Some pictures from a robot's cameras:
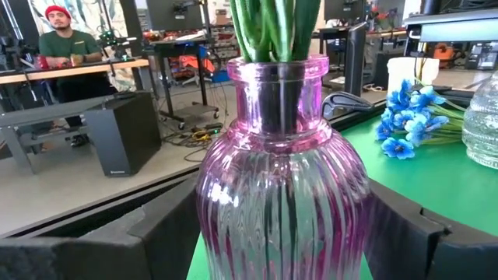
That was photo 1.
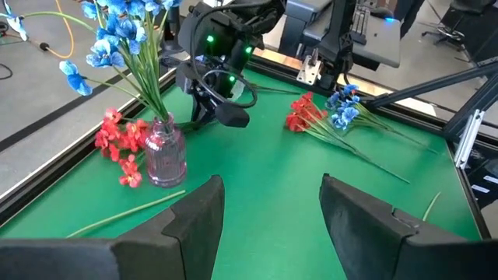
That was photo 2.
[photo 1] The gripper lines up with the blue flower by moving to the right.
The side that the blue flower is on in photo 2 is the left.
